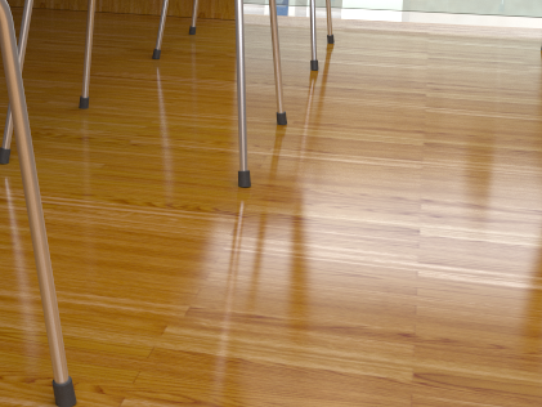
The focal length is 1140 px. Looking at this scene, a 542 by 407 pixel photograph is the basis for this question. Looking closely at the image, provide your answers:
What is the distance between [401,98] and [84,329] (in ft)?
4.24

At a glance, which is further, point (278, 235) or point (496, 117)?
point (496, 117)

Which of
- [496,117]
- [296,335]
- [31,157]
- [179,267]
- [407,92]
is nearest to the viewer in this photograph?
[31,157]

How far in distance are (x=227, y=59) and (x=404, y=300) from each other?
146 centimetres

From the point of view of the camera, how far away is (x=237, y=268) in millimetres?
1293

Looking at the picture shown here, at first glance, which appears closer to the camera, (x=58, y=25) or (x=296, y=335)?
(x=296, y=335)

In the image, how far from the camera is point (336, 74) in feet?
8.21

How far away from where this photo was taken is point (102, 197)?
1.52 m

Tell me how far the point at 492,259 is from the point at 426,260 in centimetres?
8

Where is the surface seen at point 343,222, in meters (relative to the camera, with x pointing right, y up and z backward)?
(0.09, -0.02, -1.48)

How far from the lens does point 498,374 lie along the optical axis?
1.08 meters

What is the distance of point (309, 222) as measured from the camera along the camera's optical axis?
4.84 feet

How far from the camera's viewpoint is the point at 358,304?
1.22 meters

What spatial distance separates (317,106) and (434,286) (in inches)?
36.6

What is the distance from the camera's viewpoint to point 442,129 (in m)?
2.03

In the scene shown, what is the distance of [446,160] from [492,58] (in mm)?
1055

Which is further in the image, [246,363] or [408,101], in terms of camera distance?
[408,101]

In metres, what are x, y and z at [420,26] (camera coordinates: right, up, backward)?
(0.43, 0.51, -3.31)

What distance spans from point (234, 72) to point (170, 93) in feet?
0.93

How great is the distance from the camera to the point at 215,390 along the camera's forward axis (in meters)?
1.00

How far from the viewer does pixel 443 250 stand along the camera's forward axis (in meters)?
1.40

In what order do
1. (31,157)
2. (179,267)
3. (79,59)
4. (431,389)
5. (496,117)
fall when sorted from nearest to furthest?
(31,157)
(431,389)
(179,267)
(496,117)
(79,59)

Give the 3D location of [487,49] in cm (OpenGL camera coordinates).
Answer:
(54, 39, -294)
